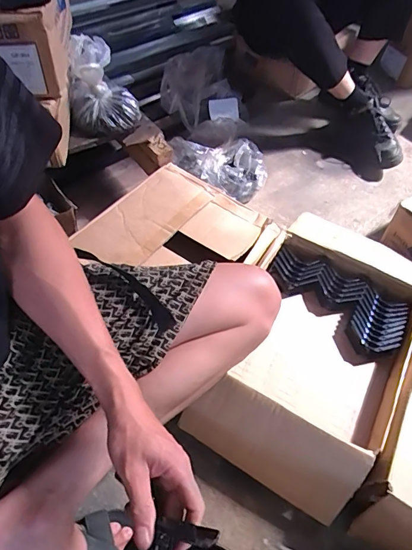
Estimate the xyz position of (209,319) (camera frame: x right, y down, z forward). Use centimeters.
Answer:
(0.4, 5.8, 52.6)

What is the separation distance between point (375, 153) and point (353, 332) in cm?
59.4

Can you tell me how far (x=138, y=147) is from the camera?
34.32 inches

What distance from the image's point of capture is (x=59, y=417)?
47.5 centimetres

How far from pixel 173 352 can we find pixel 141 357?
0.04 meters

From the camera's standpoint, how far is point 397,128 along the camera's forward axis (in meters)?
1.19

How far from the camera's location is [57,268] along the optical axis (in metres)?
0.42

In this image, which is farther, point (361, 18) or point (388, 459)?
point (361, 18)

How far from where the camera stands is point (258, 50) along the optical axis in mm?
1203

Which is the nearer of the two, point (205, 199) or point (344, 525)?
point (344, 525)

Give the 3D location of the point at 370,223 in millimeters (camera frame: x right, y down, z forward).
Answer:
(409, -129, 1009)

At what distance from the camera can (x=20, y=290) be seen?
427mm

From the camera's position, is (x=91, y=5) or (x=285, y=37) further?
(x=91, y=5)

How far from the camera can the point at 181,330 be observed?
0.51 metres

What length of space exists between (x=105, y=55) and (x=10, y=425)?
2.216 ft

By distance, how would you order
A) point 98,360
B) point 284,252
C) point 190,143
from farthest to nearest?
point 190,143
point 284,252
point 98,360

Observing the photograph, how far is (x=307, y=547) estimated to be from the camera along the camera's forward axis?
595mm

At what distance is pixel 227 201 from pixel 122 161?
359 mm

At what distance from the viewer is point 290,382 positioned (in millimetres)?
649

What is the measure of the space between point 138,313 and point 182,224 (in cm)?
30.8

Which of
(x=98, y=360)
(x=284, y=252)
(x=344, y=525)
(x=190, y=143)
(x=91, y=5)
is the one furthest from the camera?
(x=91, y=5)

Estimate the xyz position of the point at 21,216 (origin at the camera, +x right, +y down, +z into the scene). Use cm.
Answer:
(-18.4, -5.8, 40.5)

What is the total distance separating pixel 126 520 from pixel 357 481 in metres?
0.33
